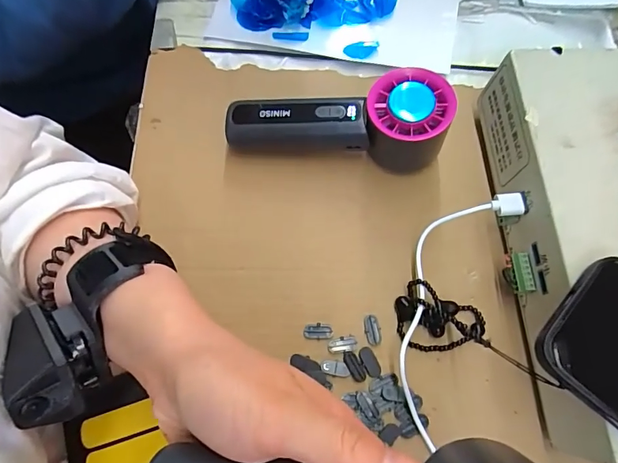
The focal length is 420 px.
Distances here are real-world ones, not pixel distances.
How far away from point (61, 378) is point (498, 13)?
1.420 ft

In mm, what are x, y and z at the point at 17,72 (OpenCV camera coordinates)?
(-249, -136, 359)

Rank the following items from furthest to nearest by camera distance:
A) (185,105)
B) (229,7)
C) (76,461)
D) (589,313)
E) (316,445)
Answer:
1. (229,7)
2. (185,105)
3. (76,461)
4. (589,313)
5. (316,445)

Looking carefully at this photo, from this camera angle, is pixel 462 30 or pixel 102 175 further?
pixel 462 30

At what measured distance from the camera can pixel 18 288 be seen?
0.248 metres

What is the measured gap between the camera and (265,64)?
0.354 meters

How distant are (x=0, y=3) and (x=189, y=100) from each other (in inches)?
5.84

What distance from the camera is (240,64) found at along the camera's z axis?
35.2 cm

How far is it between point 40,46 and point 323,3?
23.5cm

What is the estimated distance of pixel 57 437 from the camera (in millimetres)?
261

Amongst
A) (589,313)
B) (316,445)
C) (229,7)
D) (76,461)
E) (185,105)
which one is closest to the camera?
(316,445)

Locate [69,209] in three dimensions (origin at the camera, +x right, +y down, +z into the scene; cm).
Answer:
(-13.9, -1.3, 24.4)

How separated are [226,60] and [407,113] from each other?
6.66 inches

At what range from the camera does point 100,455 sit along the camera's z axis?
25.4 cm

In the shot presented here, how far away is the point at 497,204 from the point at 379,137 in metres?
0.090

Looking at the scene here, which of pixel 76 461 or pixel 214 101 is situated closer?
pixel 76 461

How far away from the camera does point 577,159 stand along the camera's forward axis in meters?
0.253

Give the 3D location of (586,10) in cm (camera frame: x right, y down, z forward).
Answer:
(25.0, -20.0, 38.0)

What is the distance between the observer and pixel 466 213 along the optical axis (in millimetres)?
280

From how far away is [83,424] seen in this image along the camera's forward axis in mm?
258

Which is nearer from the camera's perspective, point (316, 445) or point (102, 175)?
point (316, 445)

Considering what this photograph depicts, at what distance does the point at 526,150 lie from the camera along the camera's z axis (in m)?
0.266

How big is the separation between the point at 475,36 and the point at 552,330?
26.4cm
